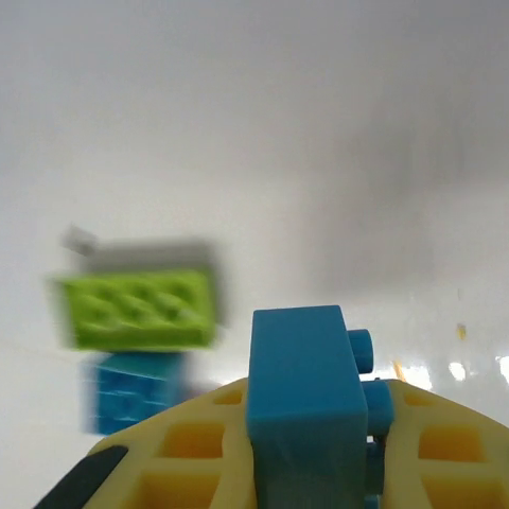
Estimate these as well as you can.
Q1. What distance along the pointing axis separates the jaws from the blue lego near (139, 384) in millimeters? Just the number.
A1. 54

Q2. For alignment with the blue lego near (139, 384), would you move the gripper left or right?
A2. left

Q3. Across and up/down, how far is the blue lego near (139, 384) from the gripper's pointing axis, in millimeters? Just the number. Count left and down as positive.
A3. (71, 47)

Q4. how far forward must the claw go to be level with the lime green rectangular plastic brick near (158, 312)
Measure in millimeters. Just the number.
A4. 67

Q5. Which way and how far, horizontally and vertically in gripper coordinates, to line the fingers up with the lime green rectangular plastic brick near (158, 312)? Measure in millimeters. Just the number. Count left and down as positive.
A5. (64, 22)

